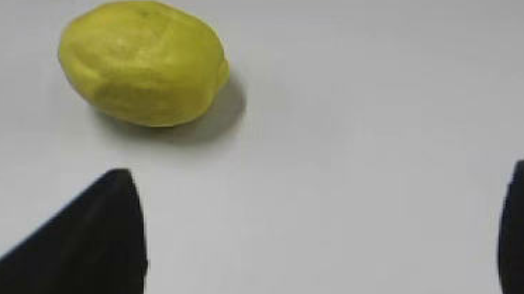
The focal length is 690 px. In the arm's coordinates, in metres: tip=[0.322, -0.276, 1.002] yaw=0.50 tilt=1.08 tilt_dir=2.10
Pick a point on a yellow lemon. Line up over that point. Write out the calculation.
Yellow lemon: pixel (144, 62)
Spot straight below the gripper: below the picture
Offset right in the picture ≈ -0.096 m
Offset up in the picture ≈ 0.165 m
Picture right, in the arm's axes = (cos(yaw), sin(yaw)) = (cos(0.50), sin(0.50)) = (0.878, 0.479)
Picture up, in the arm's axes = (-sin(yaw), cos(yaw)) = (-0.479, 0.878)
Move = offset right × picture right + offset up × picture up = -0.096 × (0.878, 0.479) + 0.165 × (-0.479, 0.878) = (-0.163, 0.099) m
Goal = tip + move = (0.322, -0.276) + (-0.163, 0.099) = (0.159, -0.177) m
Length of the move = √((-0.163)² + 0.099²) = 0.191 m
Lined up to begin with (within 0.02 m)? 0.191 ≥ 0.02, so no
